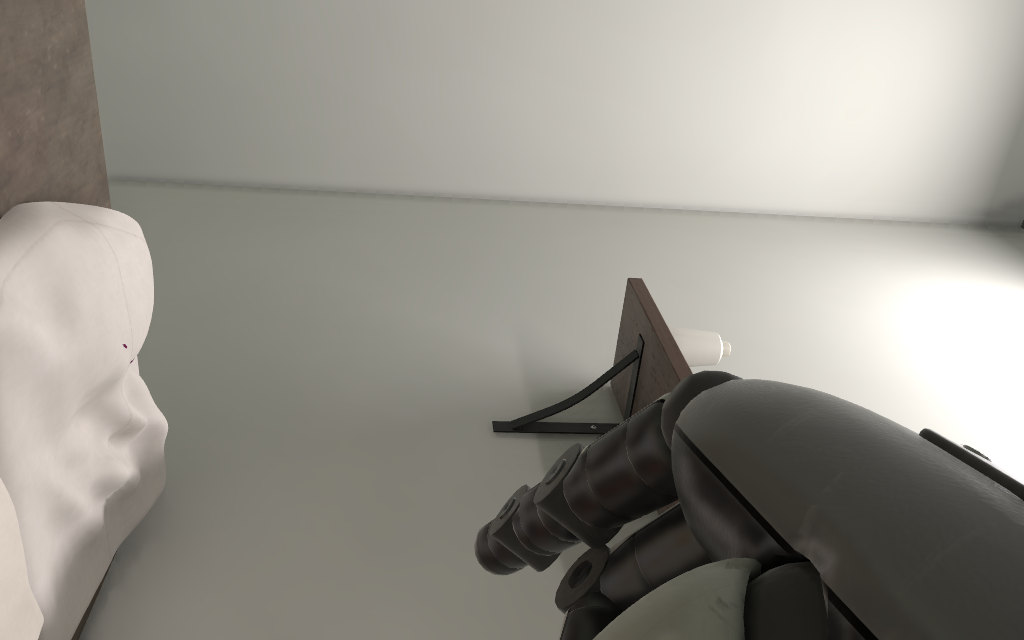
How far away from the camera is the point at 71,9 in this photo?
29.55 inches

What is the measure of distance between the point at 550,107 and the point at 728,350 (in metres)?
0.908

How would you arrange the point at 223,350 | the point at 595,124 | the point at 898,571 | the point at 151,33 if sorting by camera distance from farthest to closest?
the point at 595,124, the point at 151,33, the point at 223,350, the point at 898,571

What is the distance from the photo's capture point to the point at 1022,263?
195.9cm

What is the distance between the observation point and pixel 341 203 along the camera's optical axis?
1909mm

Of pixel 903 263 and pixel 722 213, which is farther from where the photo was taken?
pixel 722 213

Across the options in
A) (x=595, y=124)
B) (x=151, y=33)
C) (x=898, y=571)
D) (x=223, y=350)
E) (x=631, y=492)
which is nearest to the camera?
(x=898, y=571)

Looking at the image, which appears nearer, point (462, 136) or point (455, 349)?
point (455, 349)

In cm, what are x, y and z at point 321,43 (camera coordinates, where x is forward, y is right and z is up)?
(182.1, -39.7, 57.6)

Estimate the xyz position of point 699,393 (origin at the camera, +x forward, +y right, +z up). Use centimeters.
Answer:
(11.8, 2.5, -1.0)

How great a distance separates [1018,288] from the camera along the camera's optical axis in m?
1.825

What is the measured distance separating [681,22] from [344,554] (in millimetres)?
1389

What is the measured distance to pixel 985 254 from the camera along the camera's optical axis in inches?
78.31

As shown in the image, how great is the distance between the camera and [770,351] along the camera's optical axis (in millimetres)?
1475

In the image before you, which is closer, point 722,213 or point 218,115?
point 218,115

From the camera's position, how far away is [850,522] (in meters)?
0.074

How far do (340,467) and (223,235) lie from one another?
77.8 centimetres

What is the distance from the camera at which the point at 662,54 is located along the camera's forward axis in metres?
1.900

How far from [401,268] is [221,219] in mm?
417

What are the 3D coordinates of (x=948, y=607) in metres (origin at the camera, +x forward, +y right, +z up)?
(0.061, 0.031, -0.020)

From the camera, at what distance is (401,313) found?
147.7cm

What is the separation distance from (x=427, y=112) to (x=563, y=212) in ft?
1.229

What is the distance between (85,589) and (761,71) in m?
1.678
